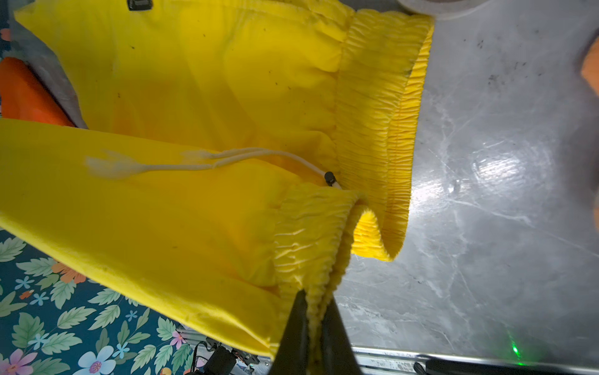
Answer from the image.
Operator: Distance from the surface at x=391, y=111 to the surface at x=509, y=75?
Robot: 7.8 cm
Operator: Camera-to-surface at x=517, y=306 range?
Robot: 19.9 cm
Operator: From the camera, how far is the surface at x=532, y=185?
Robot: 15.5 cm
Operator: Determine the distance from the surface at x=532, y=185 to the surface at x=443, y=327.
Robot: 18.2 cm
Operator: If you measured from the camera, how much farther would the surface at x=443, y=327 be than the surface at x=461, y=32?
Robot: 10.9 cm
